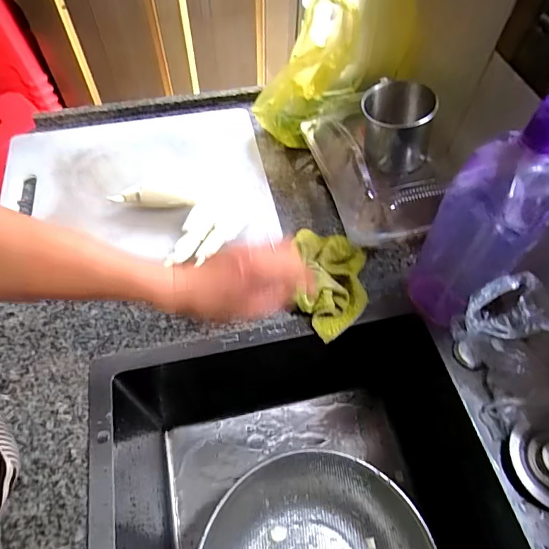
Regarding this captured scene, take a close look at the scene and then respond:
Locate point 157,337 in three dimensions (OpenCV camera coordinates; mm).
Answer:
(-135, 72, 481)

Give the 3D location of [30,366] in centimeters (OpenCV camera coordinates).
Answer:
(-26.7, 10.1, 45.9)

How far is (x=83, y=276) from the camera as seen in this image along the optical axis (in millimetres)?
327

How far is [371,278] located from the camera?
1.751 feet

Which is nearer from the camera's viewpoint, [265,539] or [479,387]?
[479,387]

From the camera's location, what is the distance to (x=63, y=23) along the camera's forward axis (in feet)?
4.863

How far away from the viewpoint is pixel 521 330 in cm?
38.3

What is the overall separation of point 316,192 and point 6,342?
0.444 meters

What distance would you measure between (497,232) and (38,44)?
5.593 ft

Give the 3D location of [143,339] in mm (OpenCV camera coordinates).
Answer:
(-149, 75, 478)

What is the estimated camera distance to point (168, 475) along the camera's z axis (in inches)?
23.30

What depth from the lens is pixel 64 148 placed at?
2.096 feet

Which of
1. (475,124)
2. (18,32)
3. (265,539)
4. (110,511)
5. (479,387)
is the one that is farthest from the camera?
(18,32)

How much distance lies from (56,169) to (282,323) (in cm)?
40.5

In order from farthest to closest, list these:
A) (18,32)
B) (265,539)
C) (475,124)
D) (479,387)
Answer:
(18,32)
(265,539)
(475,124)
(479,387)

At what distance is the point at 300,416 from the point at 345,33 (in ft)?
1.732

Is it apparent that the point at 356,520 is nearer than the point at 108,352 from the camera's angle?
No

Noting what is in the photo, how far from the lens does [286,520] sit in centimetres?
55.8

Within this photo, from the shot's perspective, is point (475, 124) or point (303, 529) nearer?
point (475, 124)

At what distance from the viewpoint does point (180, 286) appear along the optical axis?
358 millimetres

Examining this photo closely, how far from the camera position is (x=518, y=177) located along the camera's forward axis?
13.34 inches

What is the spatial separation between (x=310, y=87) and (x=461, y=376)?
428 mm

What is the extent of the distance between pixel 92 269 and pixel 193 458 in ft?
1.254
